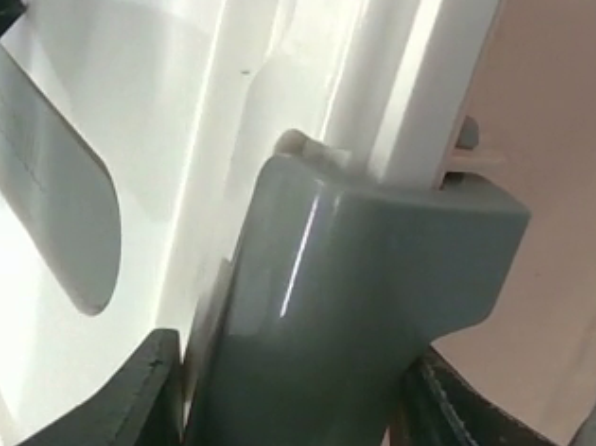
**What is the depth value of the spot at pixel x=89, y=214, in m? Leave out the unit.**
0.185

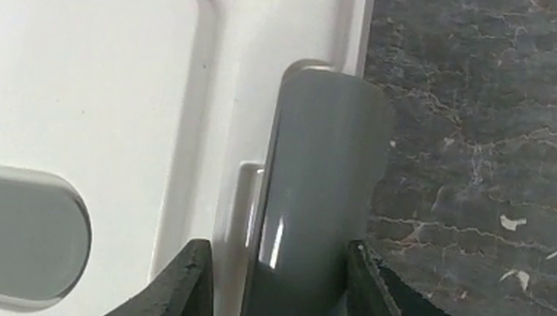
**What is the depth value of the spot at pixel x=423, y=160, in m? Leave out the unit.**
0.296

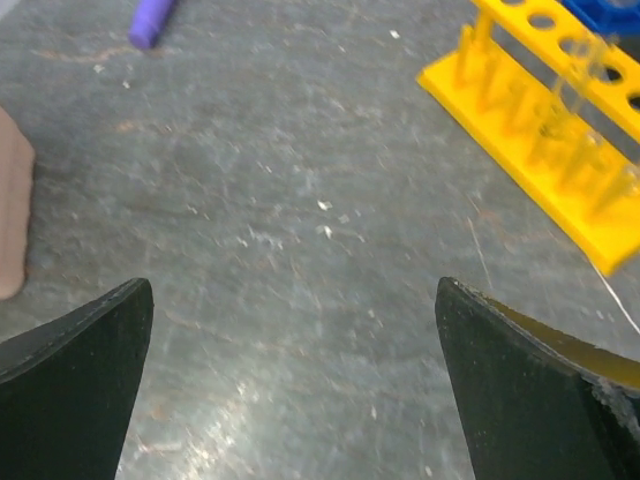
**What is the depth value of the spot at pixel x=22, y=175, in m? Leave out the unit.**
0.462

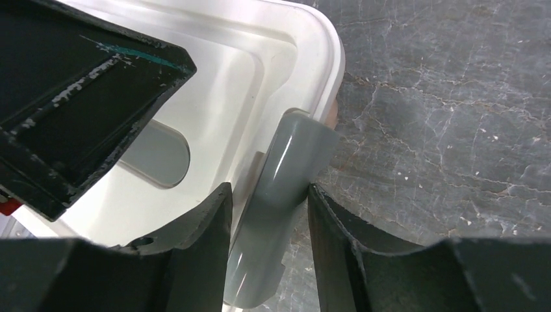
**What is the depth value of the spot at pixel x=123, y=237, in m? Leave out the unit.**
0.178

